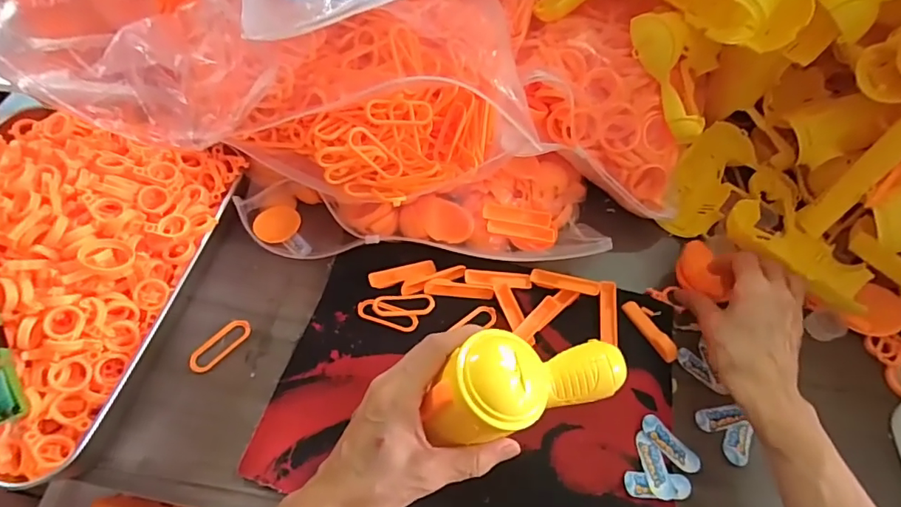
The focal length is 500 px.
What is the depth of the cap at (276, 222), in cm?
48.0
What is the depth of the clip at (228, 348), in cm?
42.4
